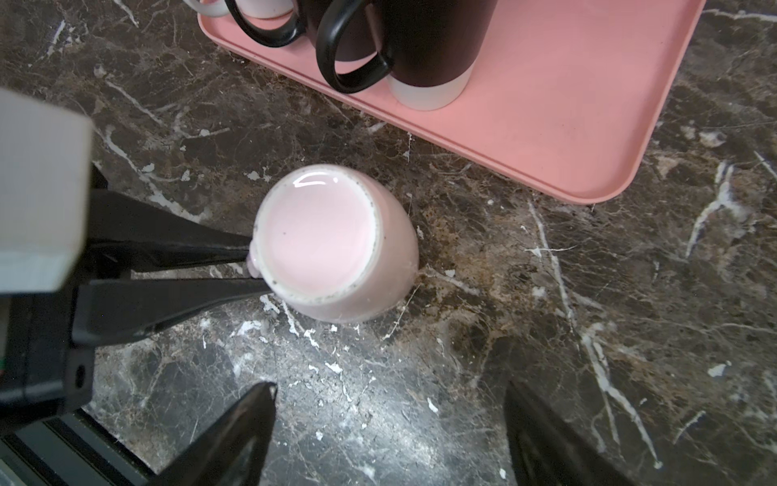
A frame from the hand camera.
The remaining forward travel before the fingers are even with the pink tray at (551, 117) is 0.16 m.
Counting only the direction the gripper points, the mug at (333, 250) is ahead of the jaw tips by 0.03 m.
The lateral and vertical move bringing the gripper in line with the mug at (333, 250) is 0.02 m to the left and 0.04 m up.
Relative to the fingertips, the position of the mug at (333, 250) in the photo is higher.
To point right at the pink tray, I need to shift 0.13 m to the right and 0.07 m up.
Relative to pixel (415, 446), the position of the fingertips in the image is higher.
